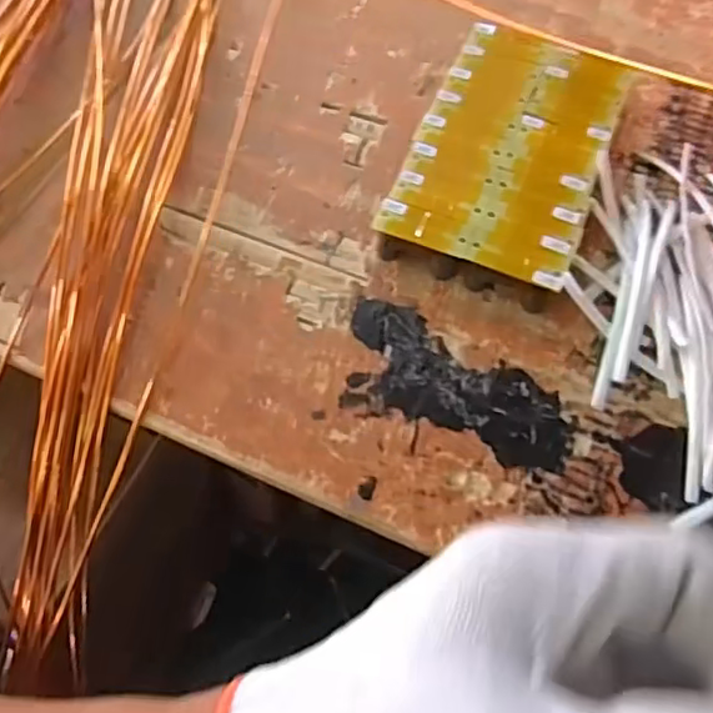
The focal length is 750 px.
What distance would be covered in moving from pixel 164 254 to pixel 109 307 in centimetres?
6.8

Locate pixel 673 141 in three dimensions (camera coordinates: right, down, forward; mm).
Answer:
(276, -187, 678)

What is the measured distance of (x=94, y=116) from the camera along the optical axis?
1.980ft

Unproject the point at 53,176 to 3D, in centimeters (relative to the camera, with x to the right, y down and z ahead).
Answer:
(-24.8, -14.7, 60.6)

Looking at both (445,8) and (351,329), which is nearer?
(351,329)

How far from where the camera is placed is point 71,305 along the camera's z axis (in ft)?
1.713

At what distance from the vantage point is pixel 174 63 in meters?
0.663

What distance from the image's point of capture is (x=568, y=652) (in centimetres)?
17.7

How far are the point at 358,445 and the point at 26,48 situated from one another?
47.6 centimetres

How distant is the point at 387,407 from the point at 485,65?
13.04 inches

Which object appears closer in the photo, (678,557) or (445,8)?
(678,557)

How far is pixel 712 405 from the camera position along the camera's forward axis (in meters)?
0.519

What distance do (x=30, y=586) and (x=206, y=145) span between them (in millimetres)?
383

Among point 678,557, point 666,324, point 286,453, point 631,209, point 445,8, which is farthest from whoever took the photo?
point 445,8

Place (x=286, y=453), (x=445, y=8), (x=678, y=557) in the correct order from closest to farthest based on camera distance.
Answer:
(x=678, y=557) < (x=286, y=453) < (x=445, y=8)

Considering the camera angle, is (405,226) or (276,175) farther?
(276,175)

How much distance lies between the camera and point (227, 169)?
60.7 cm

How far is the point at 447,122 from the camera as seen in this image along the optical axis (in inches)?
24.79

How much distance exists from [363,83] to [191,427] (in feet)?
1.218

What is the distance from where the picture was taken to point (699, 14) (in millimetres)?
778

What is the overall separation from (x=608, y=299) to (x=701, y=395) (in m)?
0.096

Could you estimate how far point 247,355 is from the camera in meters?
0.533

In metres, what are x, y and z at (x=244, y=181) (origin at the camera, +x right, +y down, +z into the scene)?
(-0.092, -0.142, 0.609)
